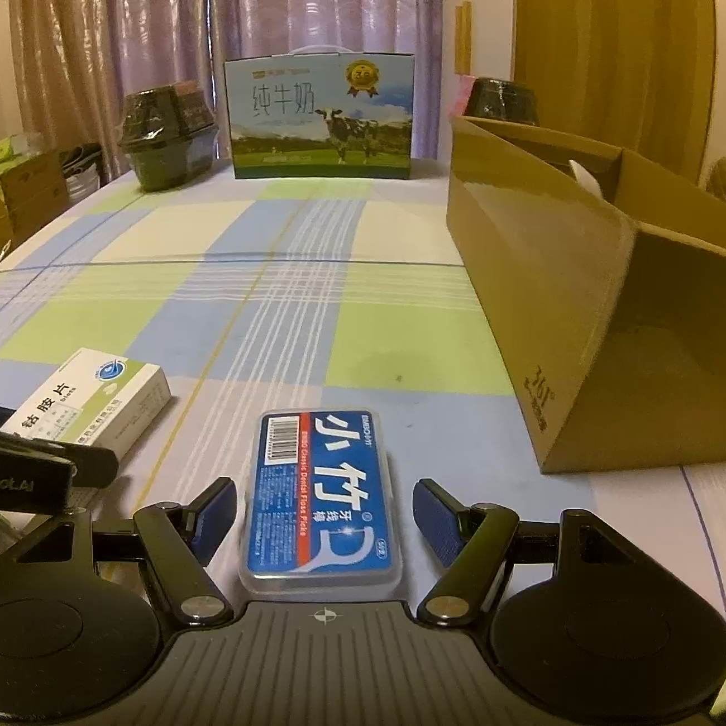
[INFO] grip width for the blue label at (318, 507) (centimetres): 4.0
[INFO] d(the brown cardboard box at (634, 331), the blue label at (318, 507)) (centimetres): 13.1
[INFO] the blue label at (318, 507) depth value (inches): 4.8
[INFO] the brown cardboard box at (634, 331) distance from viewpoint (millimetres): 125
